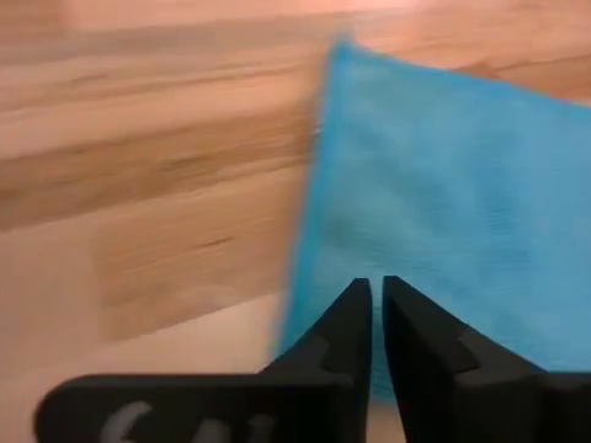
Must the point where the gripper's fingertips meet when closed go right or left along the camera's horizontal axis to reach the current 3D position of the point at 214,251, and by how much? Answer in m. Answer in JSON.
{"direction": "left", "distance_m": 0.047}

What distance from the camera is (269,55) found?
0.182 meters

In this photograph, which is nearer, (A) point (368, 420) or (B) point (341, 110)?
(A) point (368, 420)

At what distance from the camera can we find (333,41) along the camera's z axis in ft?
0.635

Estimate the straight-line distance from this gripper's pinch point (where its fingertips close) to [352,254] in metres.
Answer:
0.027

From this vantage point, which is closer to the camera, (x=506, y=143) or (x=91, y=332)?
(x=91, y=332)

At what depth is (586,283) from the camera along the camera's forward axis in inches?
5.26

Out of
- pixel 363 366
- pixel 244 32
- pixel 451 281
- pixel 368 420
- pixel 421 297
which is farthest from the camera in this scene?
pixel 244 32

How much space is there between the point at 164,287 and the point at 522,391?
10.6 centimetres

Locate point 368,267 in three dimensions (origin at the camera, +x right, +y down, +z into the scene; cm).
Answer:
(2.5, 1.5, 13.1)

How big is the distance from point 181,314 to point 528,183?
142 mm

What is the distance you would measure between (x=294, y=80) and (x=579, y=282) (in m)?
0.139

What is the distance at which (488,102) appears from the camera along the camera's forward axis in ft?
0.579

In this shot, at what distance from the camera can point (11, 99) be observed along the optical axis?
0.153 metres

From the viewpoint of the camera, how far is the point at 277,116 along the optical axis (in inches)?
6.46

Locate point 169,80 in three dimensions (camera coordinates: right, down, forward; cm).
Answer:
(-5.0, -5.7, 16.7)

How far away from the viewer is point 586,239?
5.65 inches

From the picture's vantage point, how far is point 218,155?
15.0 centimetres

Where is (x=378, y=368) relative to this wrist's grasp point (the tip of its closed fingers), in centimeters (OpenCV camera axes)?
(0.3, 2.3, 0.8)

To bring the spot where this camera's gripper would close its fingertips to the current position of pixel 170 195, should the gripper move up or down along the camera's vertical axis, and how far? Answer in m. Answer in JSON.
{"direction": "up", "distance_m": 0.029}

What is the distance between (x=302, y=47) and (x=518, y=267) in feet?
0.445

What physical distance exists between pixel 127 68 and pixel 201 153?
52mm

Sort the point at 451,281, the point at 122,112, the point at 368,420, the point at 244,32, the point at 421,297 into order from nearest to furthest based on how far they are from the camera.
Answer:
the point at 421,297 → the point at 368,420 → the point at 451,281 → the point at 122,112 → the point at 244,32

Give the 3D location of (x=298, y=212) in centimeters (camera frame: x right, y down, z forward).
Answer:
(0.1, -0.3, 14.2)

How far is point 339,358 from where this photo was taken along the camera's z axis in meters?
0.062

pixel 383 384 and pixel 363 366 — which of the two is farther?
pixel 383 384
